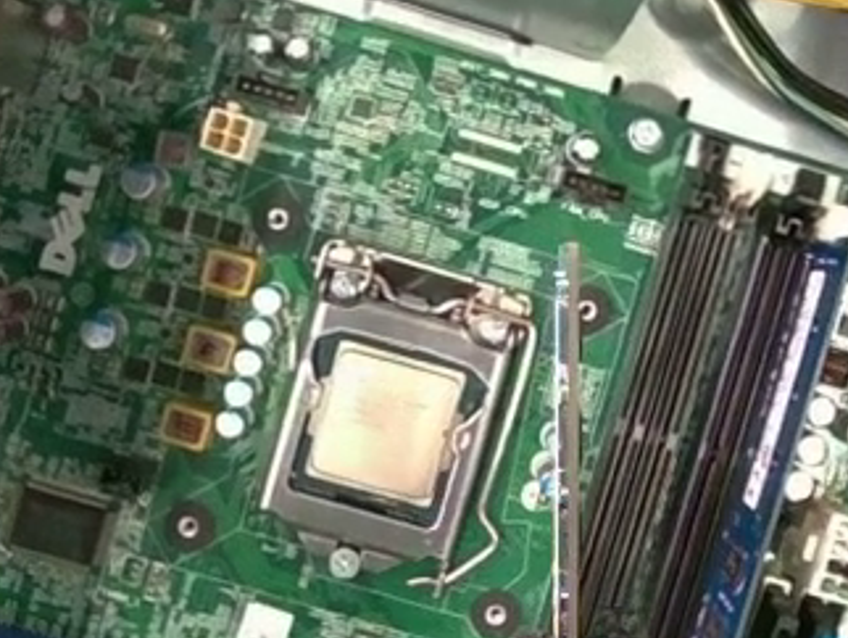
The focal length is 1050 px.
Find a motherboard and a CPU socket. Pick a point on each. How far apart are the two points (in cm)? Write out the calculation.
Motherboard: at (219, 481), depth ≈ 24.5 cm
CPU socket: at (412, 354), depth ≈ 24.1 cm
Difference in the image plane ≈ 5.5 cm
Depth difference = 24.5 − 24.1 = 0.4 cm
Straight-line distance = √(difference in the image plane² + depth difference²) = √(5.5² + 0.4²) = 5.5 cm
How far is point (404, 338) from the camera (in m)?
0.24
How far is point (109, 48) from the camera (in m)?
0.24
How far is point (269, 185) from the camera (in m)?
0.24
